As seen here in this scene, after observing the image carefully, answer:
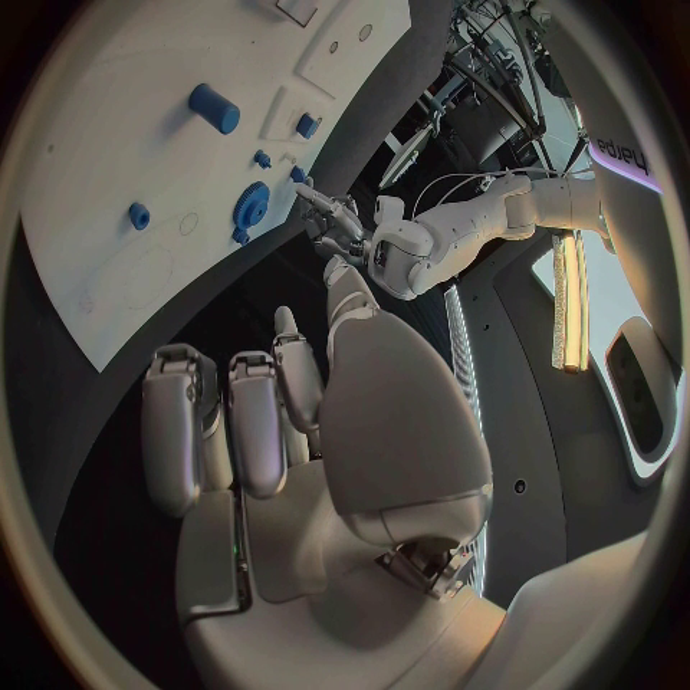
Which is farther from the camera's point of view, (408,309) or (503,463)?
(408,309)

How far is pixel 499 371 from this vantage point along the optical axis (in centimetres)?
132.8

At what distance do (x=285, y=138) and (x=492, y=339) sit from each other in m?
2.08

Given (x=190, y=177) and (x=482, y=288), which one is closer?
(x=190, y=177)

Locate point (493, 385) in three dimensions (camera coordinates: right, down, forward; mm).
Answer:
(1302, 275, 1319)

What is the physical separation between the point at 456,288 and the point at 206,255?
2956 mm

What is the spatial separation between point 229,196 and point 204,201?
0.04 meters

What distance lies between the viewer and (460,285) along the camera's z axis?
2393 mm

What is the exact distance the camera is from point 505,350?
137.3 centimetres

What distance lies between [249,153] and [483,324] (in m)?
2.27

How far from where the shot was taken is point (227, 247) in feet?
0.84

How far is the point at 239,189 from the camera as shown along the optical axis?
188mm

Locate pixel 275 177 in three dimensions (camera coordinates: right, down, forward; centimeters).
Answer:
(-9.4, -19.8, 23.6)

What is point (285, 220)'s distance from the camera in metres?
0.40

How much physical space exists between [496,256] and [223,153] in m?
3.04

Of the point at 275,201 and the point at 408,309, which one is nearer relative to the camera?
the point at 275,201

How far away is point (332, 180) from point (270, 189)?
0.925ft

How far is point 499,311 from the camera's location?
1.61 m

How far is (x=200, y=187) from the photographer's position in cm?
13.3

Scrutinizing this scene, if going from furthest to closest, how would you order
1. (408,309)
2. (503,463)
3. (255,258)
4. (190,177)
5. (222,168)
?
(408,309) > (503,463) > (255,258) > (222,168) > (190,177)

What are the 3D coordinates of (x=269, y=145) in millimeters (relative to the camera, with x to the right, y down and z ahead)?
(-83, -189, 175)

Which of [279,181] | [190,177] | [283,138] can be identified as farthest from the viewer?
[279,181]

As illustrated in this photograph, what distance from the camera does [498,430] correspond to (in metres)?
1.10
